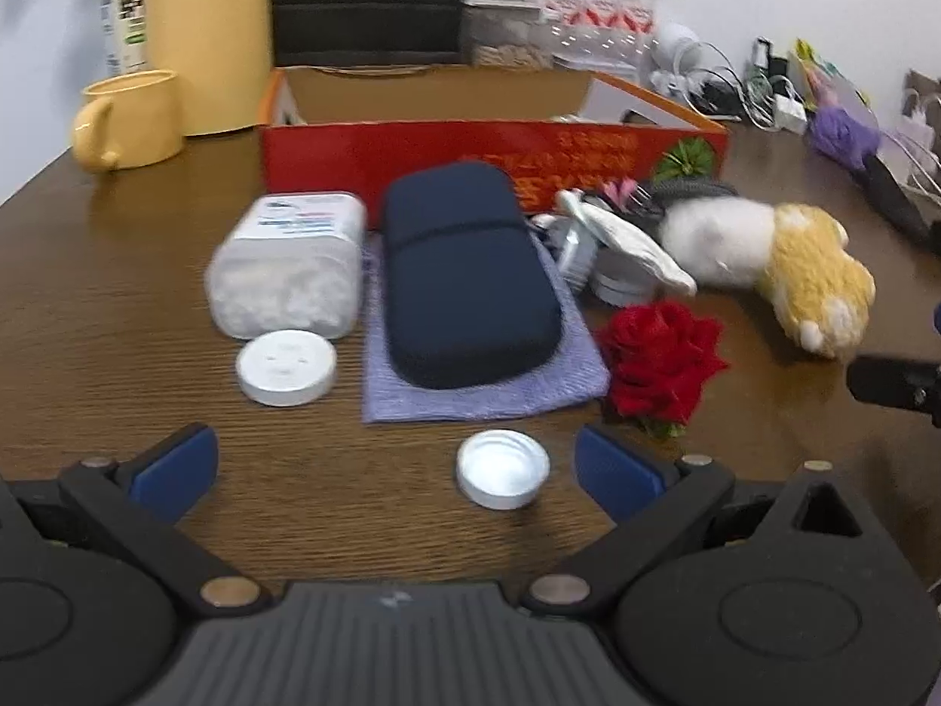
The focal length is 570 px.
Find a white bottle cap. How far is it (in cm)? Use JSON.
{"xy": [286, 369], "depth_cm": 22.5}
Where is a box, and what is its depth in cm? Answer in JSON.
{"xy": [335, 130], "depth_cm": 31.3}
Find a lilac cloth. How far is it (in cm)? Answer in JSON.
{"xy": [574, 376], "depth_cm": 21.9}
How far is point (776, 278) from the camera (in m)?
0.255
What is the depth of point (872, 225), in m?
0.408
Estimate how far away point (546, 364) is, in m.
0.227
